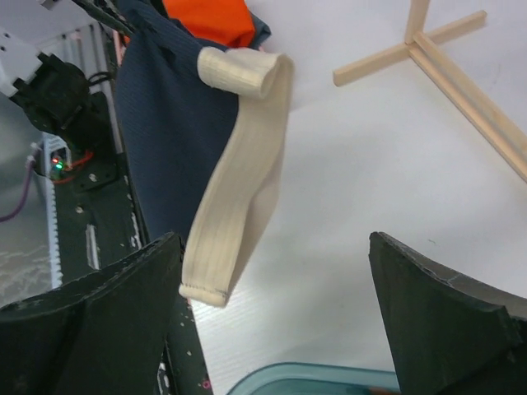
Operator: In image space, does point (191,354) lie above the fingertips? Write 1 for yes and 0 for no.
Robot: 0
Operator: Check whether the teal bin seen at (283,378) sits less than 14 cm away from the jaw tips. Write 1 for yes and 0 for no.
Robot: 0
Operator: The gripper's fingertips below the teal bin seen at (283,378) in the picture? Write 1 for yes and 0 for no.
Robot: 0
